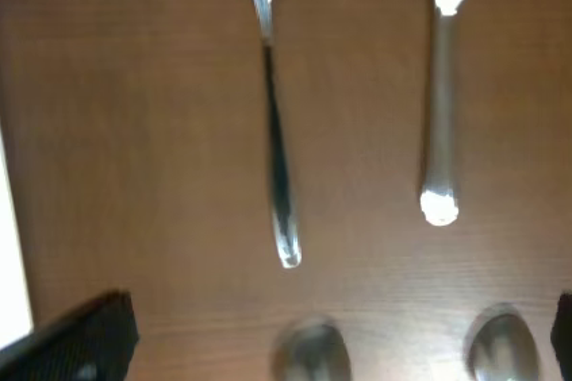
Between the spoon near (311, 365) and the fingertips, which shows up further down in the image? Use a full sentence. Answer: In the image, the spoon near (311, 365) appears further down.
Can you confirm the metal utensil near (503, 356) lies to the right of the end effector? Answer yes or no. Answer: yes
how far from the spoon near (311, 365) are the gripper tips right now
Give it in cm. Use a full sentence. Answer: The gap between the jaw tips and the spoon near (311, 365) is about 19.0 cm.
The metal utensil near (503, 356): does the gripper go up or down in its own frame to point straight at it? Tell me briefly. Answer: It's down.
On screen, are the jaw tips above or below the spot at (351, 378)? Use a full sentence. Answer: In the image, the jaw tips are above the spot at (351, 378).
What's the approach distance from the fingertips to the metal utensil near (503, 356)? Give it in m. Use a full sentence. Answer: For the fingertips to be even with the metal utensil near (503, 356), the arm must advance 0.124 m.
